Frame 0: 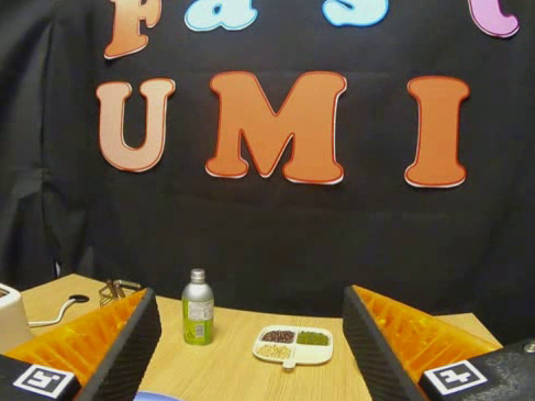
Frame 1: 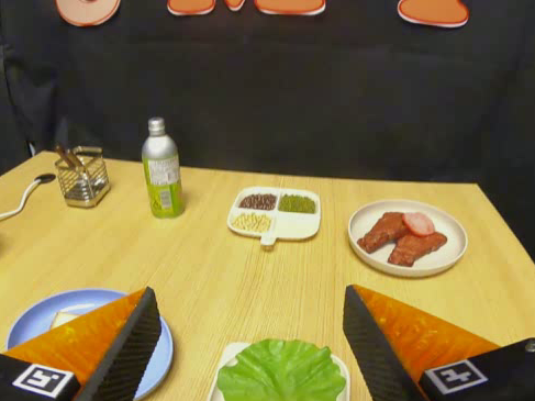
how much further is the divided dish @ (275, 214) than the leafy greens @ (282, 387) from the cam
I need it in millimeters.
329
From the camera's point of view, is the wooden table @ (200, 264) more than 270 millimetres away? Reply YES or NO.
YES
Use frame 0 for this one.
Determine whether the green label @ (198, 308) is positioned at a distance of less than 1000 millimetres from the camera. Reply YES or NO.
YES
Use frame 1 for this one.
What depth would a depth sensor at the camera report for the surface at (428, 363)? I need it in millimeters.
88
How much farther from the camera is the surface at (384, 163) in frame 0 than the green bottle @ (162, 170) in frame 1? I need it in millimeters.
266
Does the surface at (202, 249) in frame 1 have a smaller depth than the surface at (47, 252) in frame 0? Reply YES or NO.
YES
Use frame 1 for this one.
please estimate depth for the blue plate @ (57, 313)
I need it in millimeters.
388
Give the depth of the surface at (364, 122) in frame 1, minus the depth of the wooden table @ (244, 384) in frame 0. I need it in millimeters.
214
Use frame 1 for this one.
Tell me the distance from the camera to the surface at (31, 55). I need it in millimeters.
906
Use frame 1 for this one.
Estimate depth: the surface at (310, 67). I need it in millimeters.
736
